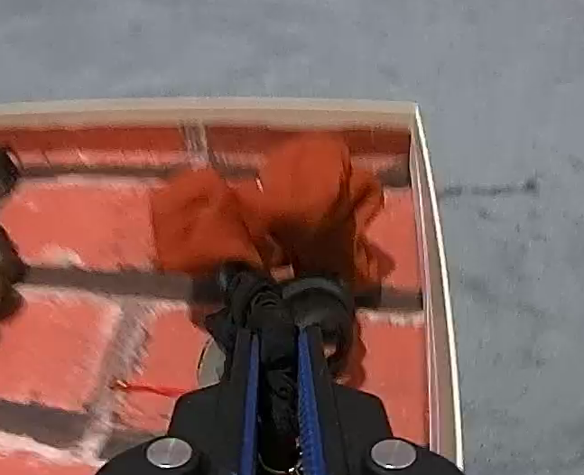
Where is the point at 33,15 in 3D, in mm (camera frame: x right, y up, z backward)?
(-272, 232, -512)

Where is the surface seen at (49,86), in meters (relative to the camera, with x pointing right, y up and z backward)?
(-0.186, 0.115, -0.389)

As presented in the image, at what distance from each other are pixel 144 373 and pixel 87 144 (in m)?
0.162

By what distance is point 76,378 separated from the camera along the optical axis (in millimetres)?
205

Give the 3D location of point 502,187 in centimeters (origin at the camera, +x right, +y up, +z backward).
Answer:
(11.3, 2.6, -28.4)

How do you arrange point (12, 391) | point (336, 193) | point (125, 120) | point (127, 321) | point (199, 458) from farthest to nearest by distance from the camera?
point (125, 120) → point (127, 321) → point (12, 391) → point (336, 193) → point (199, 458)

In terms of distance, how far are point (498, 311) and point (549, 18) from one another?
1.204ft

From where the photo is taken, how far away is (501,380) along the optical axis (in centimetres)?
20.1

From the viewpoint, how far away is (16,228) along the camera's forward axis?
10.67 inches

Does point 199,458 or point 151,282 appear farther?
point 151,282

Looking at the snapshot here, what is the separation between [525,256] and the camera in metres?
0.247

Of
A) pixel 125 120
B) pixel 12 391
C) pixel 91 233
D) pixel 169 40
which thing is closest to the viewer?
pixel 12 391

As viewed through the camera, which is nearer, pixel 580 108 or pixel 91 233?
pixel 91 233

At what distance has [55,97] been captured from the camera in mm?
376

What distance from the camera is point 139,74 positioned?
1.278ft

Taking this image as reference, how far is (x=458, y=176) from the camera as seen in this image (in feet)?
0.958

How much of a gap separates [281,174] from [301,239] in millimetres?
22

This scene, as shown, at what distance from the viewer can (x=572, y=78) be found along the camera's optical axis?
1.219 ft

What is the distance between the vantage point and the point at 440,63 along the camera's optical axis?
1.268 ft

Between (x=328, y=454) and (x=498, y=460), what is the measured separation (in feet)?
0.408

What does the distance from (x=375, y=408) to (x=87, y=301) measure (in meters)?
0.174

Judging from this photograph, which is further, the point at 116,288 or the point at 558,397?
the point at 116,288

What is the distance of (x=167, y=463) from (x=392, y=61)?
14.32 inches
